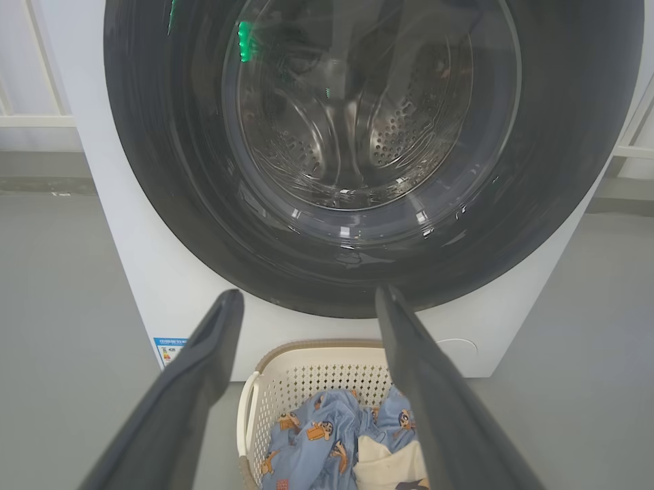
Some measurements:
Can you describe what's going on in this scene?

A white front-loading washing machine with a large dark round door stands on a grey floor, its metal drum visible through the glass. In front of it is a cream basket holding blue patterned fabric and a cream-coloured piece. Two dark gripper fingers reach into the view from the bottom.

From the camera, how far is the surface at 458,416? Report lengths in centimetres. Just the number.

6.8

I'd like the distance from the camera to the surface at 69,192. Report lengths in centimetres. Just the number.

112.1

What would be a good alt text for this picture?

A gripper's view of a white front-loading washing machine with a basket of laundry in front of it.

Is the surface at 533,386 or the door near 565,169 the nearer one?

door near 565,169

